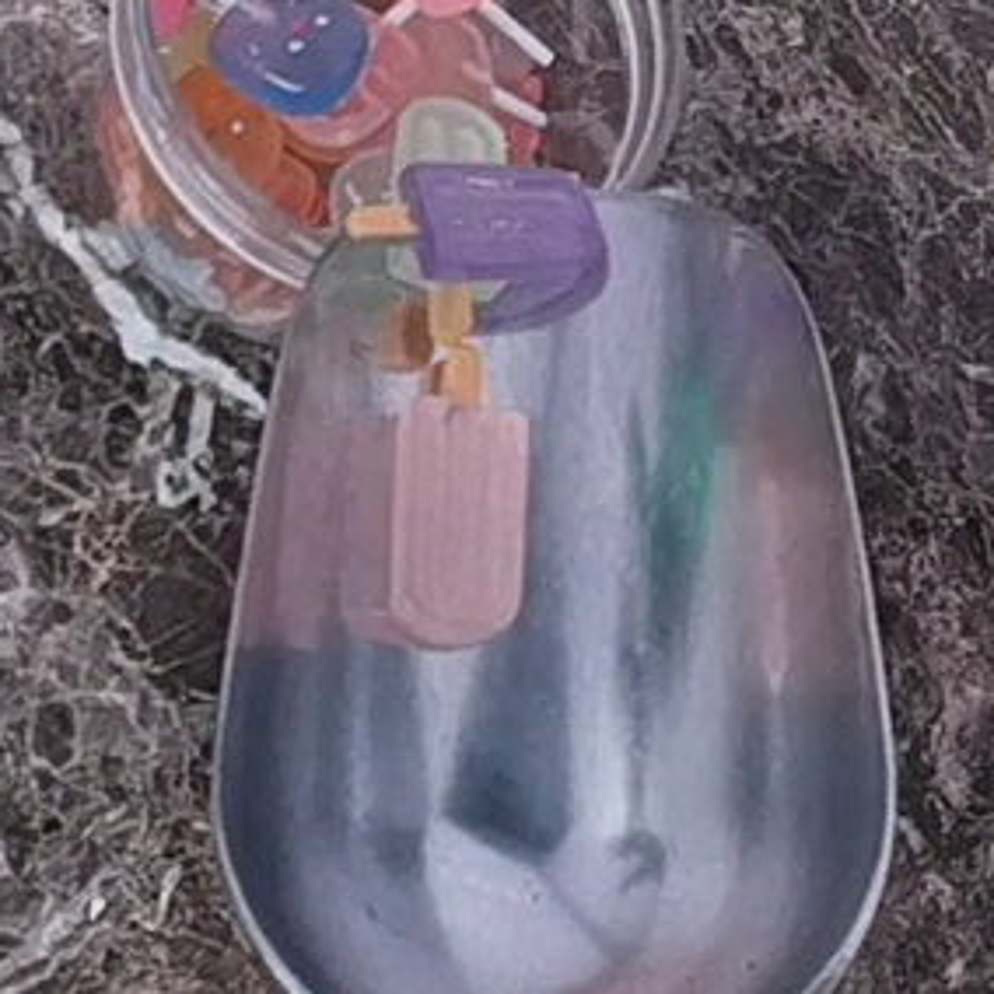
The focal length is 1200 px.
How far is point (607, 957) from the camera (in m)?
0.09
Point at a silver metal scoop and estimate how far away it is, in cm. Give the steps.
Location: (561, 859)
Edge pixels: (226, 856), (888, 742)
Size in pixels = sqrt((888 - 226)**2 + (856 - 742)**2) = 672 px
Real size ~ 5.7 cm
Depth = focal length * real size / size in pixels = 1200 * 5.7 / 672 = 10.2 cm
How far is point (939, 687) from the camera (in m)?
0.28
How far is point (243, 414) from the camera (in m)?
0.20
